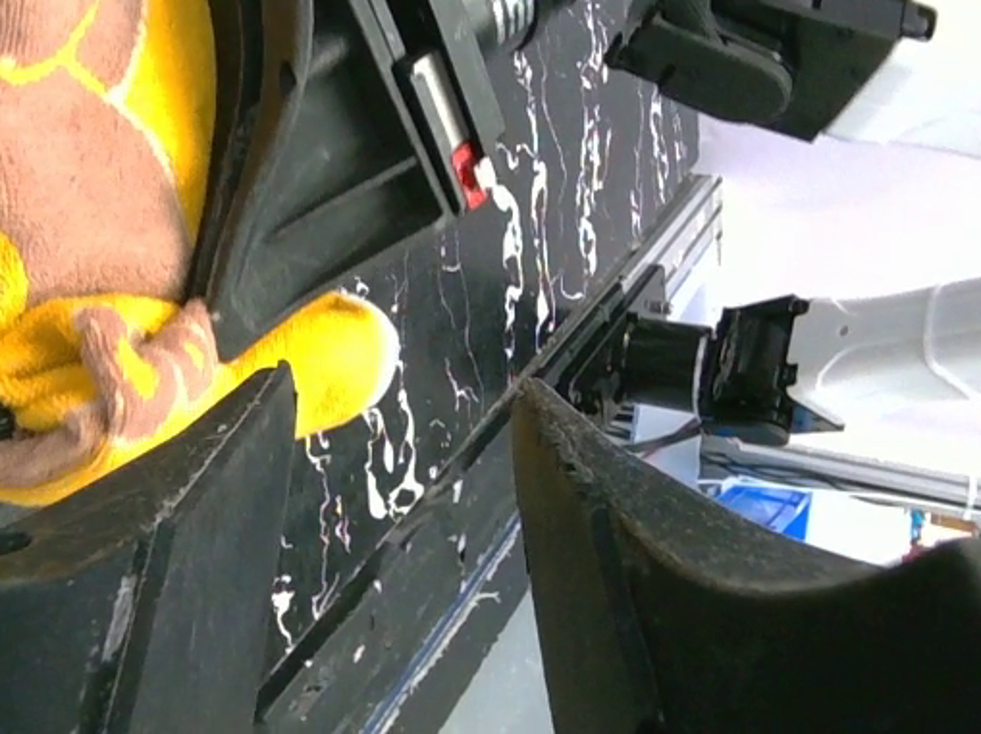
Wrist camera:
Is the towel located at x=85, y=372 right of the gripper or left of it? Left.
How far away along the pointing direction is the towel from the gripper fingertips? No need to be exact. About 2 cm.
